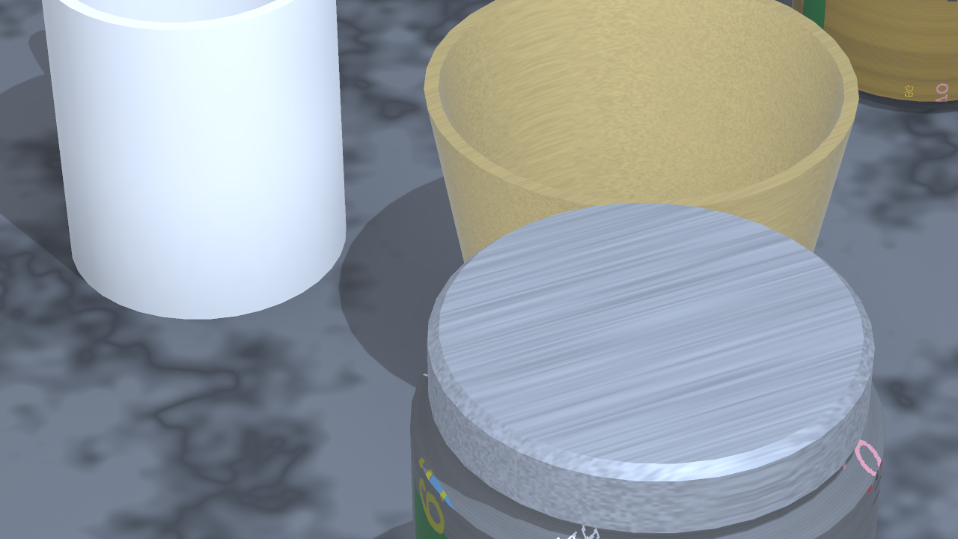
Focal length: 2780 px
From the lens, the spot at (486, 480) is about 45.9 centimeters away.
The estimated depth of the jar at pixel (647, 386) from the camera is 45.9 centimeters.
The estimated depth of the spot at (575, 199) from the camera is 54.7 centimeters.
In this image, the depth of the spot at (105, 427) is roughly 61.1 centimeters.
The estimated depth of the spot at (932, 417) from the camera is 61.2 centimeters.
